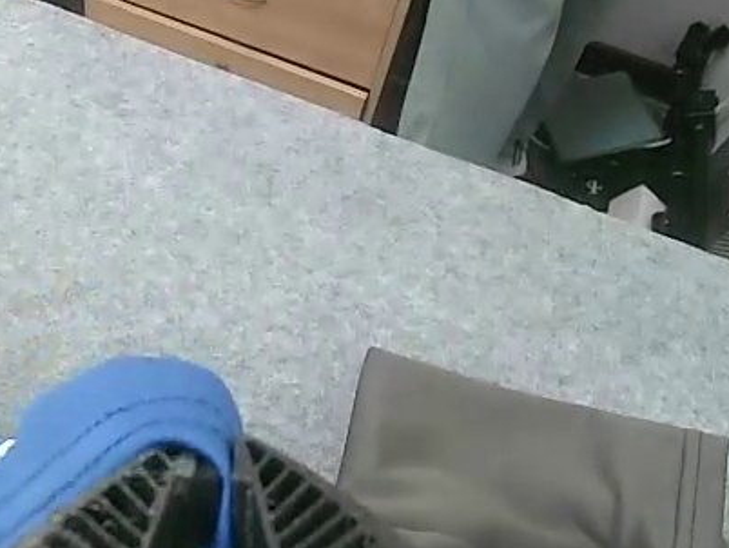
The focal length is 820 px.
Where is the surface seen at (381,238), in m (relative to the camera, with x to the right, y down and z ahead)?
(0.010, -0.021, 0.501)

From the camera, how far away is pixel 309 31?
1290 mm

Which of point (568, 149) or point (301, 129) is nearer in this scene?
point (301, 129)

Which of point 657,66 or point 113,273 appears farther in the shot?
point 657,66

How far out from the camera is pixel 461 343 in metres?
0.469

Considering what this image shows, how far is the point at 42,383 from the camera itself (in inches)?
15.67

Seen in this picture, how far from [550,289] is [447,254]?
6.4cm

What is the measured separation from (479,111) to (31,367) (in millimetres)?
922

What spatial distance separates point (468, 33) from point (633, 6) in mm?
594

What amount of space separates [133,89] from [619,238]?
32.2 cm

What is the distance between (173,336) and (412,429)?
0.136 m

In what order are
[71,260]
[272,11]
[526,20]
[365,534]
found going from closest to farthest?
[365,534]
[71,260]
[526,20]
[272,11]

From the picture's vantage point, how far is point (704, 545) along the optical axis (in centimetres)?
35.4

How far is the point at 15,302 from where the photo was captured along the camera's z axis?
420 mm

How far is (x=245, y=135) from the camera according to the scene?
20.65 inches

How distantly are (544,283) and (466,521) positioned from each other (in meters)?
0.190

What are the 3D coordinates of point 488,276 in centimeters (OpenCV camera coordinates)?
(7.3, 0.2, 50.1)

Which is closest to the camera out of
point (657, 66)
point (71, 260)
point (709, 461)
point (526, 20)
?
point (709, 461)

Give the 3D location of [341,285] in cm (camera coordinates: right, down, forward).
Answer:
(-1.3, 0.7, 47.4)

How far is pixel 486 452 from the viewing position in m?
0.389

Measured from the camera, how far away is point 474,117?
48.28 inches

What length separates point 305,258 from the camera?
0.479 metres

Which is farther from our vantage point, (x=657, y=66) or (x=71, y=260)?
(x=657, y=66)
